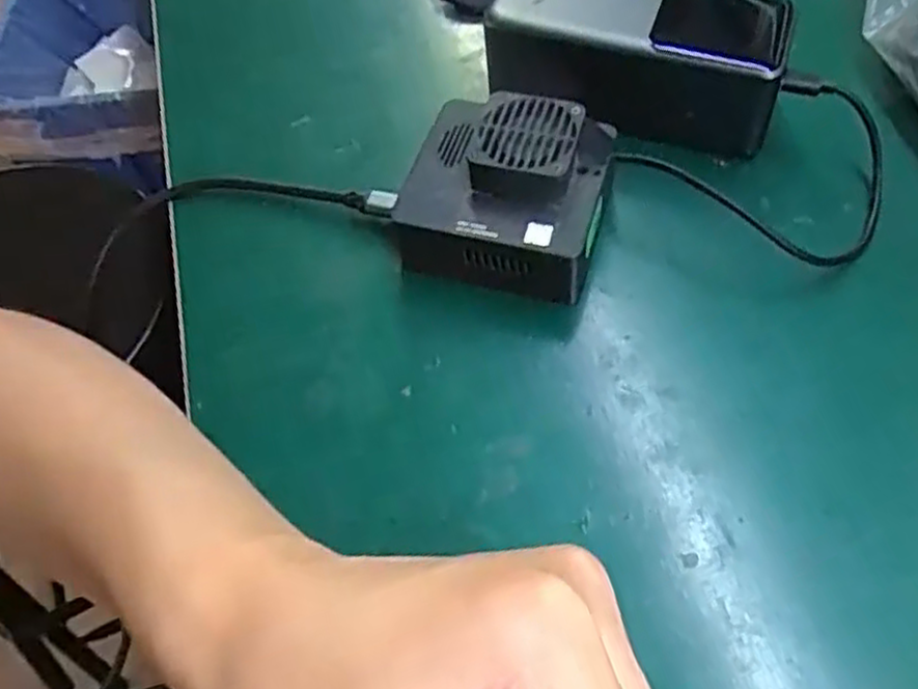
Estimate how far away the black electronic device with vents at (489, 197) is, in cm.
32.4
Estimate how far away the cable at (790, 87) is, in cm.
33.4
